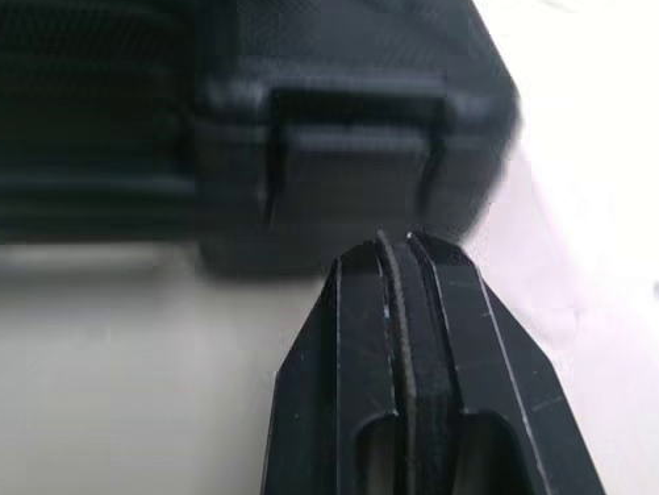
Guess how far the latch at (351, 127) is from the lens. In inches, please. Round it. approx. 3 in
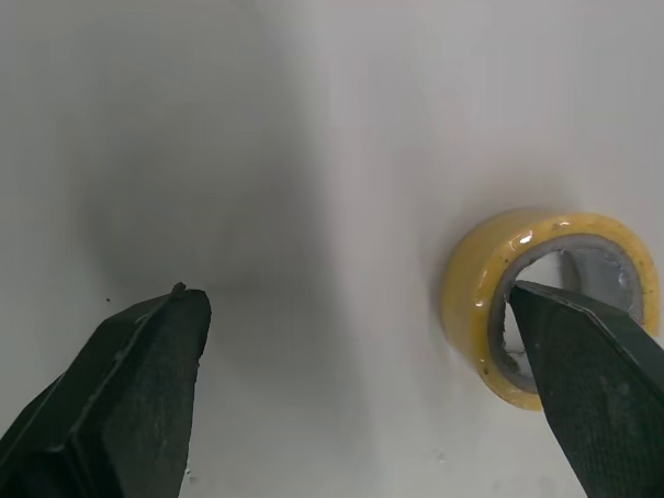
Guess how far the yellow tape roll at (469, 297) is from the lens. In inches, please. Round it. approx. 4 in
